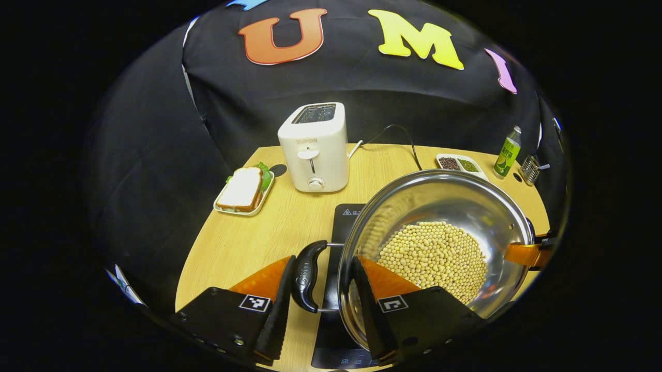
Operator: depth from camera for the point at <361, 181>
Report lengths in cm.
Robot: 36.9 cm.
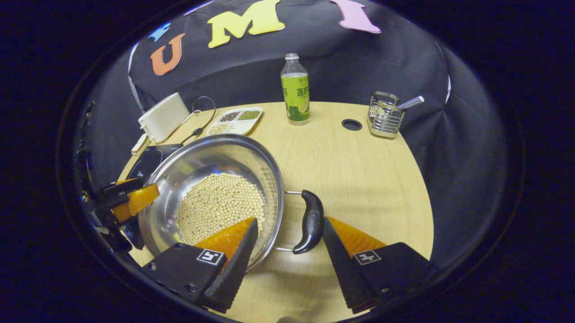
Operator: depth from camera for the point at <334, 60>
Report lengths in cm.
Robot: 39.1 cm.
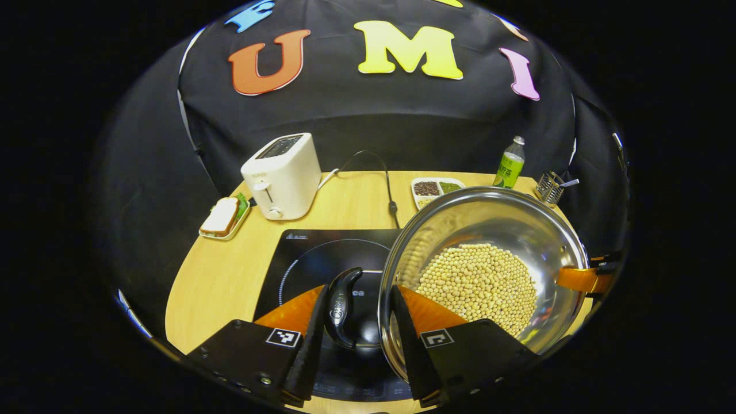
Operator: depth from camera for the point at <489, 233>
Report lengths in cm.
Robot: 20.8 cm.
